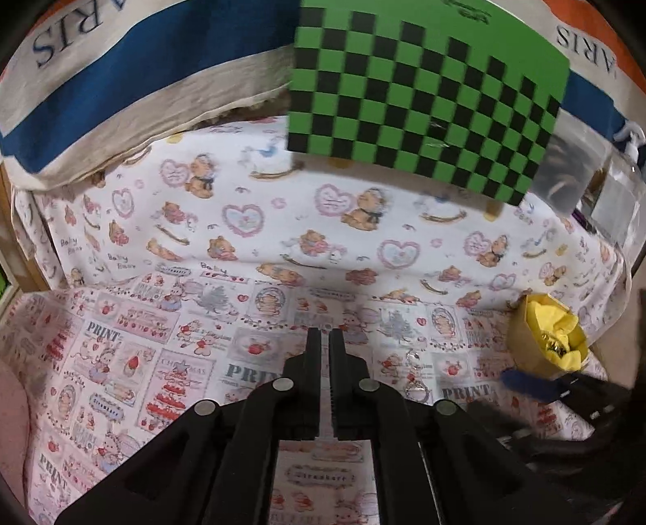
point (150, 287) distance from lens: 8.6 in
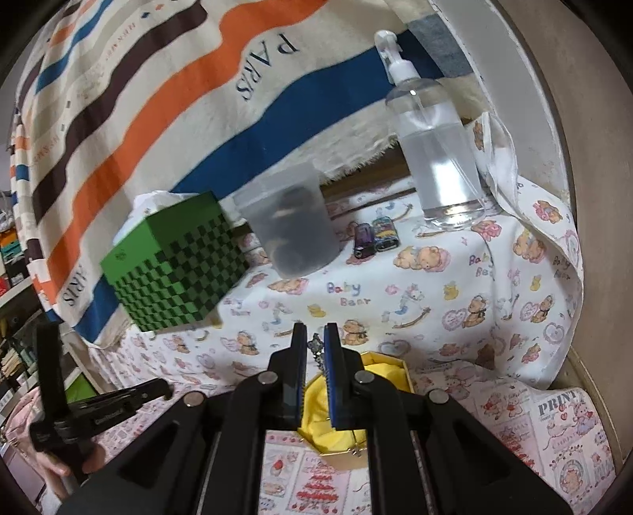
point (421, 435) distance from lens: 2.3 in
